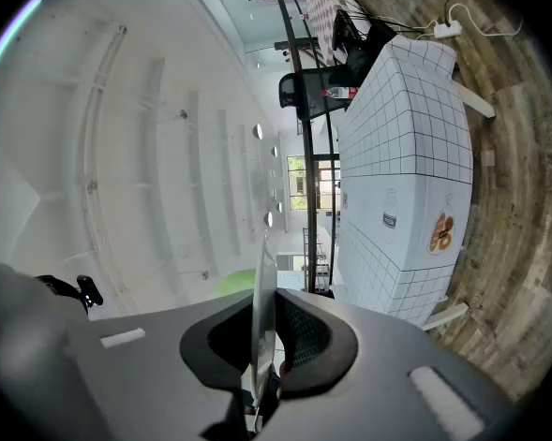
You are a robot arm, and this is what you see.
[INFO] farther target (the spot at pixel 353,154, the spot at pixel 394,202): The spot at pixel 353,154
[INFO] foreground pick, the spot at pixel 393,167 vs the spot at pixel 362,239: The spot at pixel 393,167
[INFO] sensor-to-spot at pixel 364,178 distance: 25.0 inches
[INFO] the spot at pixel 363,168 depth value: 24.9 inches
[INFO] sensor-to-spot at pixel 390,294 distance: 15.8 inches
